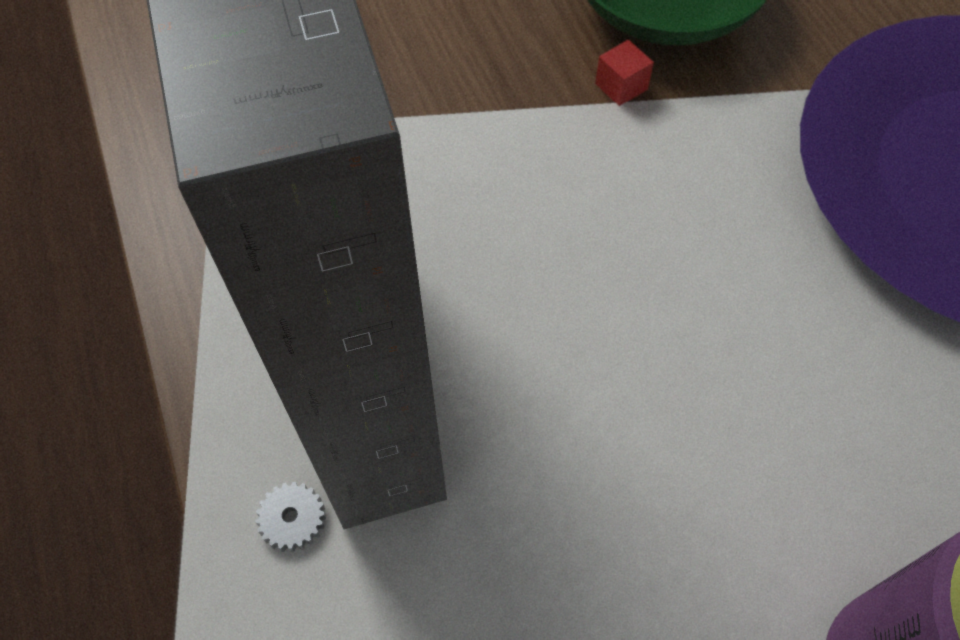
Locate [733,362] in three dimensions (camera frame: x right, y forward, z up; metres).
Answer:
(0.144, 0.521, -0.024)

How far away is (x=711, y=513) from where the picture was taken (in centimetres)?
47.8

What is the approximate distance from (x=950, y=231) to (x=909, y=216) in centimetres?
2.5

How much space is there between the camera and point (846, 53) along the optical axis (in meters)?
0.610

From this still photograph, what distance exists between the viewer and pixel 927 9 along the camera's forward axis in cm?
65.9

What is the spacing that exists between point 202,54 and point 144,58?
17.54 inches

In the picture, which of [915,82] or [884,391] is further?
[915,82]

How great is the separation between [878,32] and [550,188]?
0.830 feet

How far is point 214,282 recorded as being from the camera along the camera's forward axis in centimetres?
55.0

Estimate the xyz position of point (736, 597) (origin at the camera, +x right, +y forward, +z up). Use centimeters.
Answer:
(12.8, 45.7, -13.8)

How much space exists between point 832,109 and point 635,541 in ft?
1.032

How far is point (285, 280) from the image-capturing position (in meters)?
0.269

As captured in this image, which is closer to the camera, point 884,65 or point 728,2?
point 884,65

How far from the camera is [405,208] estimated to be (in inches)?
10.10

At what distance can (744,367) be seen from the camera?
519 mm

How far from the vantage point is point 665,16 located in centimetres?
65.2

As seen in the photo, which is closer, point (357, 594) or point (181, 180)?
point (181, 180)

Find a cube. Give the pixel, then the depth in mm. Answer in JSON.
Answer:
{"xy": [623, 72], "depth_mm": 596}
